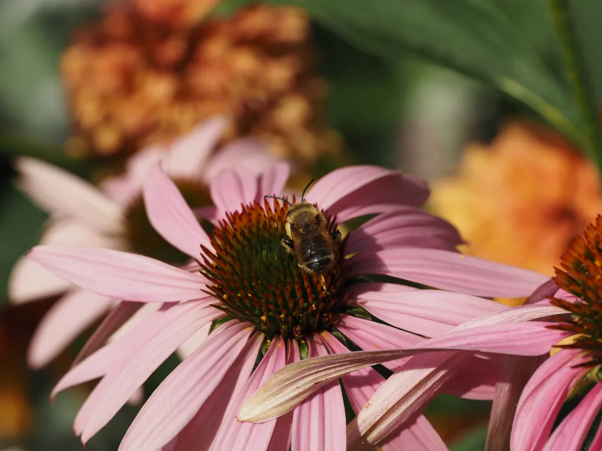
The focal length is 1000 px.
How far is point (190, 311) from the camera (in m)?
0.170
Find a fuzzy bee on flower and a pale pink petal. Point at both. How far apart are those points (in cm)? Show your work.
Fuzzy bee on flower: pixel (310, 236), depth ≈ 16.6 cm
Pale pink petal: pixel (449, 272), depth ≈ 16.2 cm
Gap across the image ≈ 2.3 cm
Depth gap = 16.6 − 16.2 = 0.4 cm
Distance = √(gap across the image² + depth gap²) = √(2.3² + 0.4²) = 2.3 cm
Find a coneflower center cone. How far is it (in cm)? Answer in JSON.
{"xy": [269, 275], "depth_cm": 17.6}
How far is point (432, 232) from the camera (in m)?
0.176
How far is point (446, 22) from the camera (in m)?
0.216
